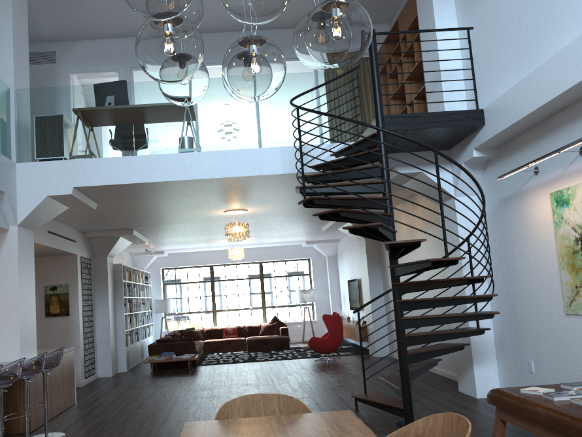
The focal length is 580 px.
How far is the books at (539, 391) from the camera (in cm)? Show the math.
Edge pixels: (520, 389), (554, 392)
True size ≈ 29.1 cm
Size in pixels = √((554 - 520)² + (392 - 389)²) = 34 px
Depth = focal length · true size / size in pixels = 580 · 29.1 / 34 = 496.4 cm
